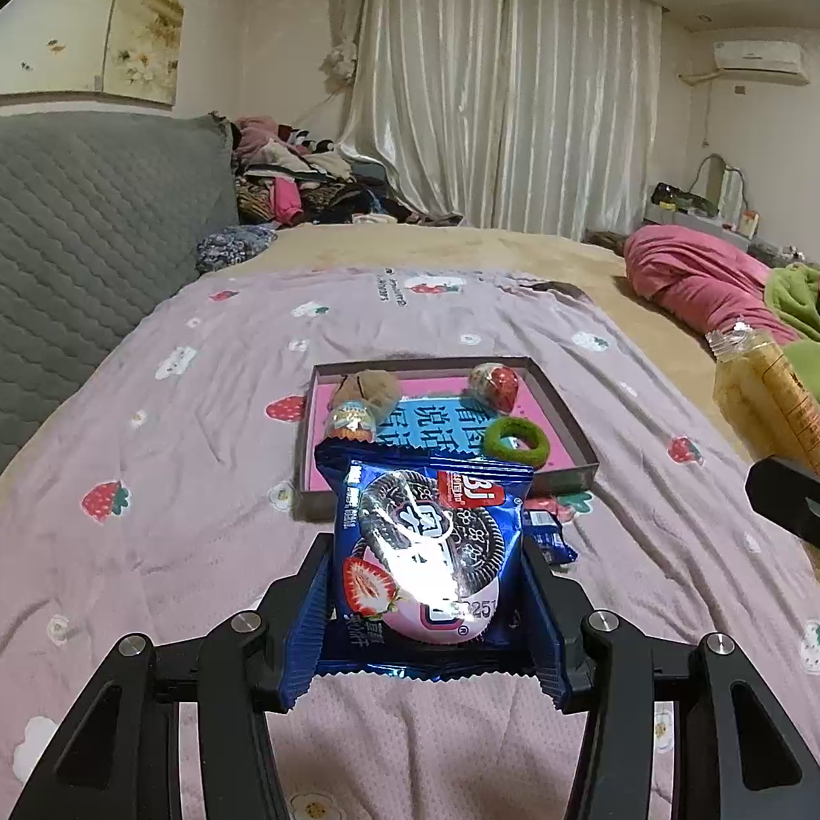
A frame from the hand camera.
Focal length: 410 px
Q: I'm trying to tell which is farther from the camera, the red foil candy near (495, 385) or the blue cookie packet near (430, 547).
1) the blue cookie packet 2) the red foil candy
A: 2
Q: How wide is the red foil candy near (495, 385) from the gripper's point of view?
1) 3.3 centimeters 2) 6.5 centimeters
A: 2
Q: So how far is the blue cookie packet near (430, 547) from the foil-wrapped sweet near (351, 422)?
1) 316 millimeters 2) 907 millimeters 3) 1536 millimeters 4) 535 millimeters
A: 1
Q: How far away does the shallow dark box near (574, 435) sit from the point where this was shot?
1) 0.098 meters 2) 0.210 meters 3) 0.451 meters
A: 3
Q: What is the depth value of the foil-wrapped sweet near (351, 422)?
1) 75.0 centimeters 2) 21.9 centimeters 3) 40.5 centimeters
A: 3
